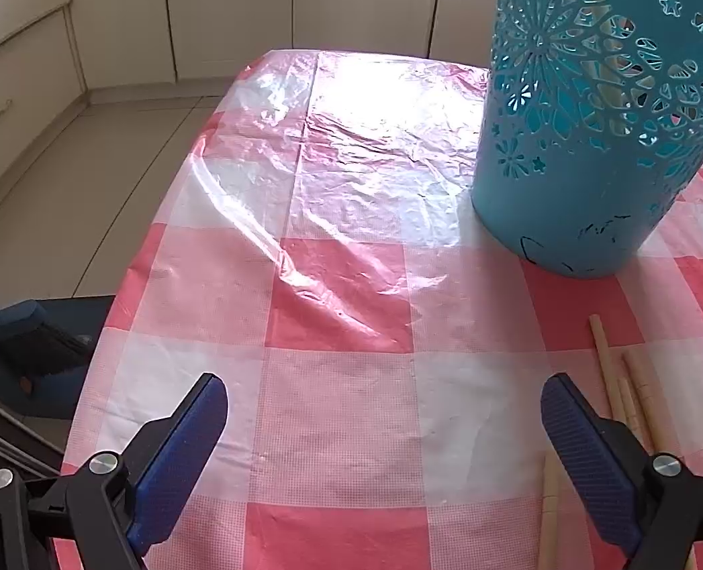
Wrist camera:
Input: What distance is the spot at (113, 341) from the camera at? Report lengths in m.
Output: 0.143 m or so.
Input: From where this photo was taken, how far away is the spot at (679, 420)? Report lengths in m.
Output: It's roughly 0.128 m from the lens.
Input: Estimate the extra distance from the camera to the spot at (48, 144) compared with the spot at (67, 214). Report lengths in m.
Output: The spot at (48, 144) sits 0.166 m further back.
Input: Is the spot at (394, 489) less than 0.051 m out from the lens? Reply YES or NO.
Output: NO
Input: What is the depth value of the spot at (538, 524)? Report lengths in m.
Output: Approximately 0.109 m.
Input: At what distance from the camera does the spot at (311, 300) appear? Report lengths in m.
Output: Roughly 0.164 m.
Input: what's the real distance the spot at (679, 420) to the spot at (394, 489)
Report lengths in m.
Output: My estimate is 0.126 m.
